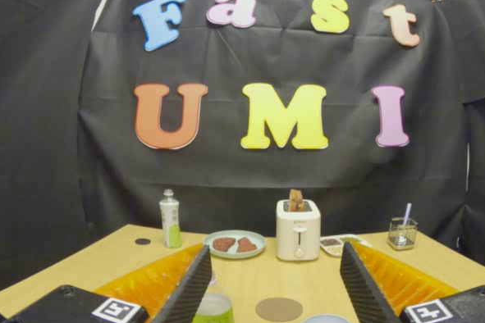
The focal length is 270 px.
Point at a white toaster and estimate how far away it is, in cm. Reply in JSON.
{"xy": [297, 223], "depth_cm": 67.4}
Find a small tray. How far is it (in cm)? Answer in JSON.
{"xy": [334, 249], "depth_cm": 71.9}
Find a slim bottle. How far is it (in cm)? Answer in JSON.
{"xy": [170, 204], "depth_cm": 74.2}
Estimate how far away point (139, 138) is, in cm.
95.1
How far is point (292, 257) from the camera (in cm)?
66.5
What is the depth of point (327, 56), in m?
1.061
